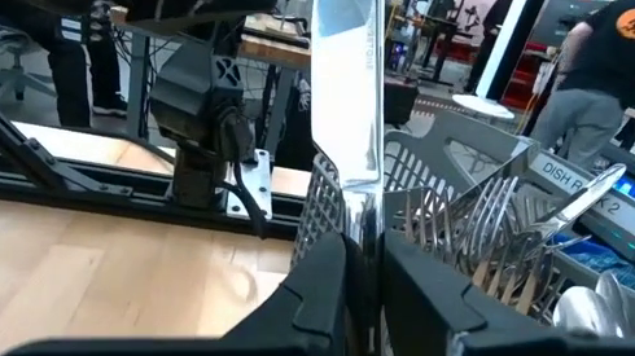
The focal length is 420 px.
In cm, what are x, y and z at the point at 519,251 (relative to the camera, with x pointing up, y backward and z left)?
(-4.3, -24.2, -11.7)

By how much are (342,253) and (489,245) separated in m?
0.191

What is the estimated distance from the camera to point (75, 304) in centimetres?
33.2

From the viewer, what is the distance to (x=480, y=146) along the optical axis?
1.026 feet

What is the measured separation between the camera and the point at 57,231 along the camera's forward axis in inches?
15.99

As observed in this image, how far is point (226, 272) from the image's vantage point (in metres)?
0.411

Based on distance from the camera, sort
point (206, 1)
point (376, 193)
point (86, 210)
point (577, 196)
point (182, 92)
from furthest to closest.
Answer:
1. point (86, 210)
2. point (182, 92)
3. point (577, 196)
4. point (206, 1)
5. point (376, 193)

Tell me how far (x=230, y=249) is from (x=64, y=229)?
16.2 centimetres

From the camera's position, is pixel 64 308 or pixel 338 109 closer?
pixel 338 109

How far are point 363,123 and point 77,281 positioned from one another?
0.351 m

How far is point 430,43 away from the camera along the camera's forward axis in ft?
13.920

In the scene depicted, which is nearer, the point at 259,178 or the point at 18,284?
the point at 18,284

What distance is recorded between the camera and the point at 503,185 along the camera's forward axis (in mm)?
273

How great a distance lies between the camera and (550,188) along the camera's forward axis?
261 millimetres

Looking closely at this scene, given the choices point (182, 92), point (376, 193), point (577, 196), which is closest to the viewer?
point (376, 193)

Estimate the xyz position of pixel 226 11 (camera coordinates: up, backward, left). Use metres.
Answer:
(0.066, -0.167, 0.036)

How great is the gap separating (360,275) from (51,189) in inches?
17.78

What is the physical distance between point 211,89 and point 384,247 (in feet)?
1.112

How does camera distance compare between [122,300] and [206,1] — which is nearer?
[206,1]

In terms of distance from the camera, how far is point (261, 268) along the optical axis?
0.428m

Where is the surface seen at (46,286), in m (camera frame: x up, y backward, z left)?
(-0.090, -0.342, 0.224)

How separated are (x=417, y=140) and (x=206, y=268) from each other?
23.4 cm

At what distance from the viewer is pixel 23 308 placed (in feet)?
1.040
